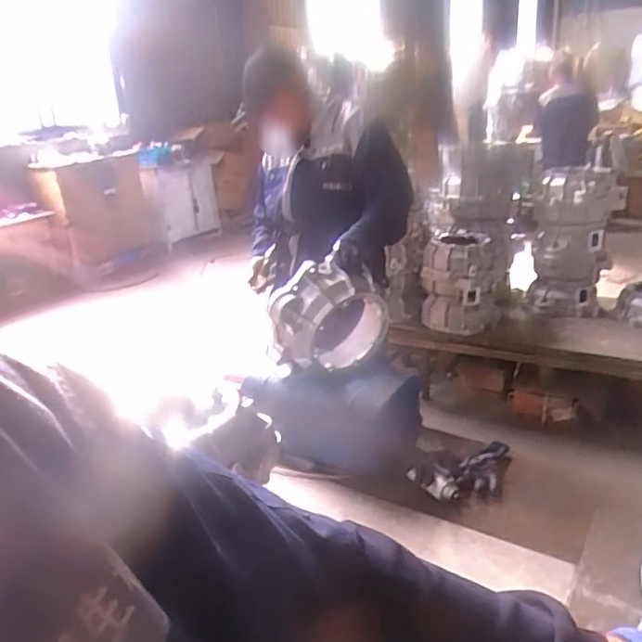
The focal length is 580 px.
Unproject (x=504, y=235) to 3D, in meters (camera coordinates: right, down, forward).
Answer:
(0.859, -0.403, 2.701)

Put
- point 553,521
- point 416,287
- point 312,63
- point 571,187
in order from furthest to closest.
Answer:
point 416,287 → point 571,187 → point 312,63 → point 553,521

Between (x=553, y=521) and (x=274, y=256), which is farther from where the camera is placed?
(x=274, y=256)

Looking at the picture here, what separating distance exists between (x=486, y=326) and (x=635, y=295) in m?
0.606

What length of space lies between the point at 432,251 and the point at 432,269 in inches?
3.01

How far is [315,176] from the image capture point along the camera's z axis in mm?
1907

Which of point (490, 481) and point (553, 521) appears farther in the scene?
point (490, 481)

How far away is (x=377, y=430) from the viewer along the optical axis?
5.208ft

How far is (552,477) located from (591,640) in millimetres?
1230

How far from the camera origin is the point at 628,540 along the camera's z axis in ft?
3.879

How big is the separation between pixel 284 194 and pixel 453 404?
146.8 cm

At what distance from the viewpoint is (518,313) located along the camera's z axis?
2659 mm

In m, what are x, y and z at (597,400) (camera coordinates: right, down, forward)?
(1.187, 0.341, 2.476)

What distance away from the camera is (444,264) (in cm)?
246.2

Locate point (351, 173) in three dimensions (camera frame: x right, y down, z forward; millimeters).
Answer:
(96, -471, 1833)

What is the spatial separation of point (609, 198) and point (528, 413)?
3.153ft

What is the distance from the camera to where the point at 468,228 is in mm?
2724

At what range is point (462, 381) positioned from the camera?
2.759 m

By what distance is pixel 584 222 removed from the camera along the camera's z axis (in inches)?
91.77

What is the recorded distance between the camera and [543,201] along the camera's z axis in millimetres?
2440

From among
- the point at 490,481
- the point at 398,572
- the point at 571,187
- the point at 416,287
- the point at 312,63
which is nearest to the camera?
the point at 398,572
